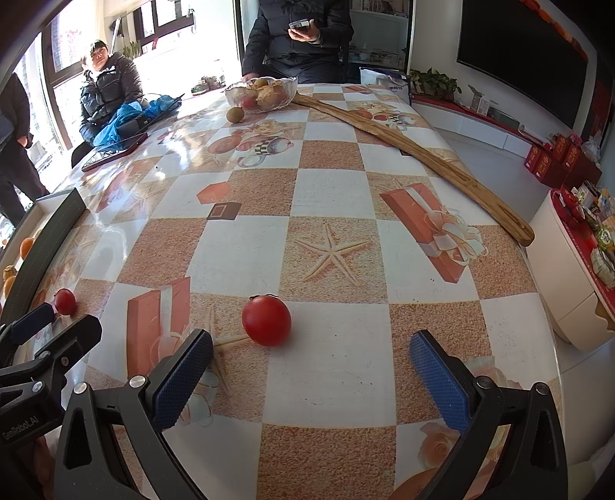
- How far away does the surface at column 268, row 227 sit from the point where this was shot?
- 16.0 cm
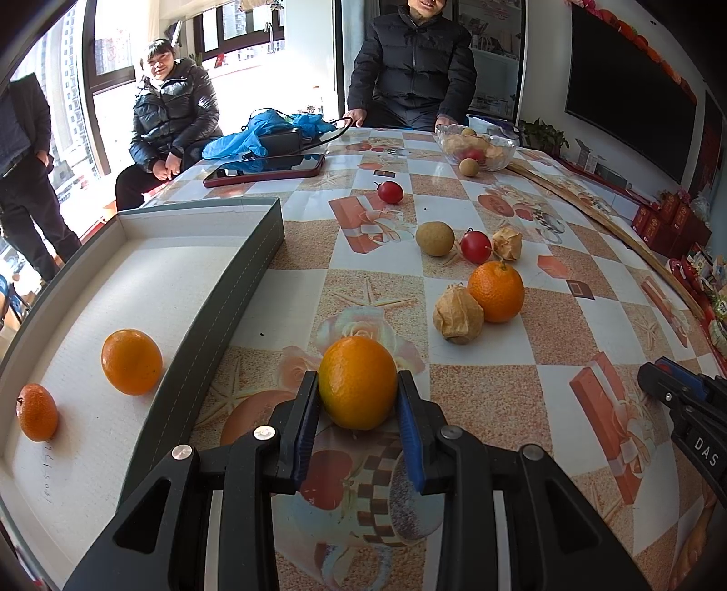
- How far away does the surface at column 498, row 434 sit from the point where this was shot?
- 10.8 cm
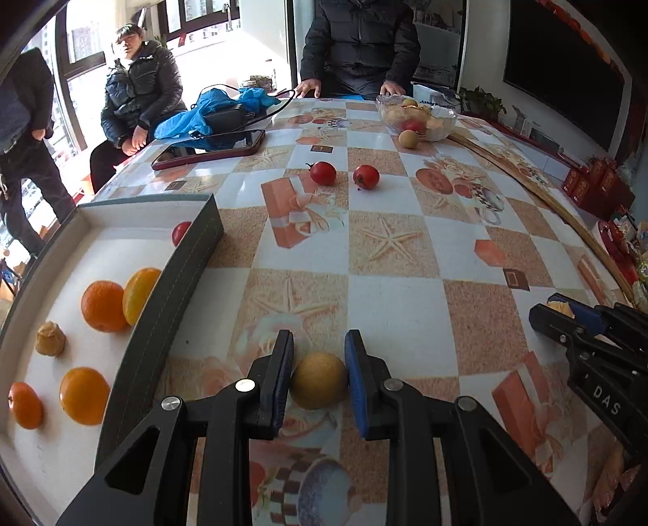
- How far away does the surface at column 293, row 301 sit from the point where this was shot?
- 14.4 cm
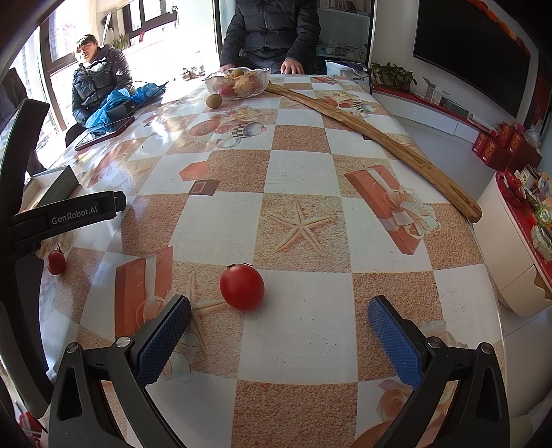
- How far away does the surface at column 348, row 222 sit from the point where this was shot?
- 14.7 cm
